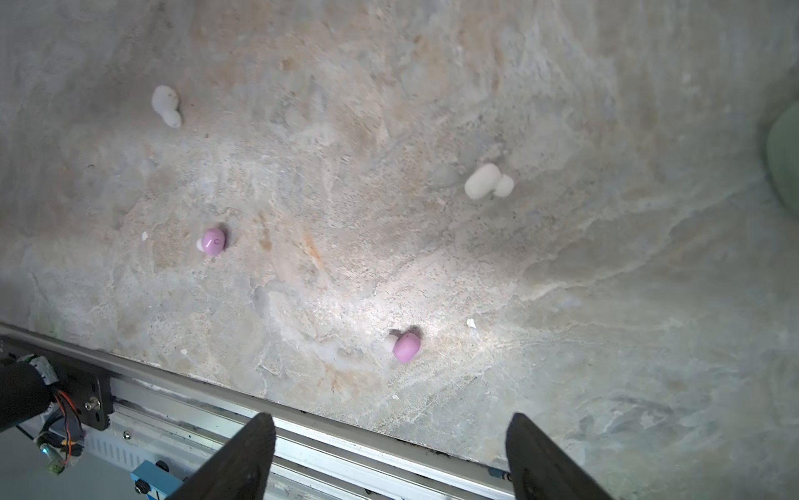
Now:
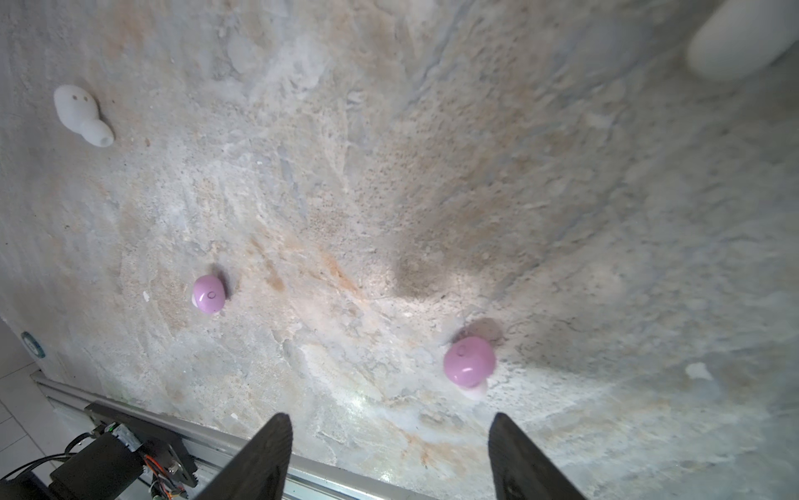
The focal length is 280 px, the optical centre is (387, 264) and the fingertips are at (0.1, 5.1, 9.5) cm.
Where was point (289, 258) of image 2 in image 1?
[282, 230]
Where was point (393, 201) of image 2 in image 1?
[352, 212]
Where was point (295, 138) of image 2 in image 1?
[308, 165]
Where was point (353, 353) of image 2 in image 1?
[305, 300]
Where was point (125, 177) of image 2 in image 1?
[176, 149]
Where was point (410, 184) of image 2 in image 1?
[362, 206]
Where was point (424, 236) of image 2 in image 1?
[364, 234]
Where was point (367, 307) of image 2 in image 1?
[323, 270]
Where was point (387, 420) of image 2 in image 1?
[315, 353]
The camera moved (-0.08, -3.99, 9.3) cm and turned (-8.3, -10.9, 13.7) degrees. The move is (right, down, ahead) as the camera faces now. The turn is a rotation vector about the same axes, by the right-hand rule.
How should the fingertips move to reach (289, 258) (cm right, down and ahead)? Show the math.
In image 1: (282, 230)
Lens distortion: small
Corrected for the turn = (282, 230) rotated by (8.3, 10.9, -13.7) degrees = (328, 210)
Disparity in y = 210 - 258 = -48 px
Pixels from centre = 210 - 264 = -54 px
Depth = (focal length × move down - pixels from centre × move ahead) / disparity = (280 × (-3.99) - (-54) × 9.3) / (-48) = (-1117.2 - (-502.2)) / (-48) = -615 / (-48) = 12.8 cm
Right of the camera = (x - centre x) × depth / focal length = (289 - 387) × 12.8 / 280 = -4.5 cm
Down from the camera = (y - centre y) × depth / focal length = (258 - 264) × 12.8 / 280 = -0.3 cm
From the fingertips = (right, down, depth) - fingertips = (-4.5, -0.3, 12.8) - (0.1, 5.1, 9.5) = (-4.6, -5.4, 3.3) cm
Between the fingers? no
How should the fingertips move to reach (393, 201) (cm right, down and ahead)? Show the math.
In image 1: (352, 212)
Lens distortion: small
Corrected for the turn = (352, 212) rotated by (8.3, 10.9, -13.7) degrees = (388, 173)
Disparity in y = 173 - 201 = -28 px
Pixels from centre = 173 - 264 = -91 px
Depth = (focal length × move down - pixels from centre × move ahead) / disparity = (280 × (-3.99) - (-91) × 9.3) / (-28) = (-1117.2 - (-846.3)) / (-28) = -270.9 / (-28) = 9.7 cm
Right of the camera ≈ 0.2 cm
Down from the camera ≈ -2.0 cm
From the fingertips = (right, down, depth) - fingertips = (0.2, -2.0, 9.7) - (0.1, 5.1, 9.5) = (0.1, -7.1, 0.2) cm
Between the fingers? no
